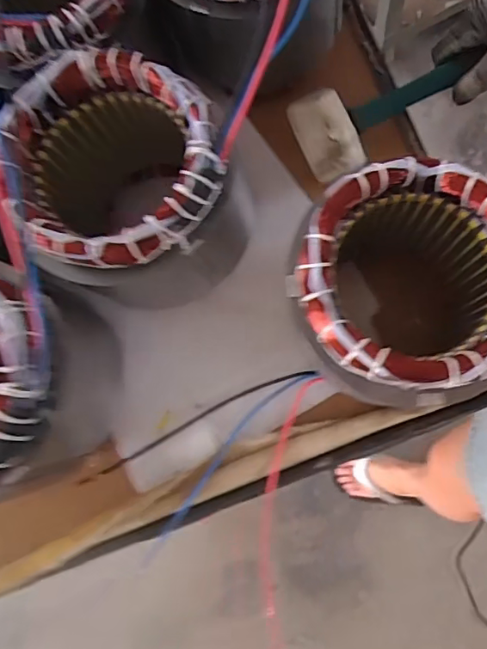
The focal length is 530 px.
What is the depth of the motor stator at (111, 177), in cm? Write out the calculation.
Edges: (127, 50), (127, 306)
True size ≈ 19.1 cm
Apparent size = 306 - 50 = 256 px
Distance = focal length × true size / apparent size = 530 × 19.1 / 256 = 39.5 cm
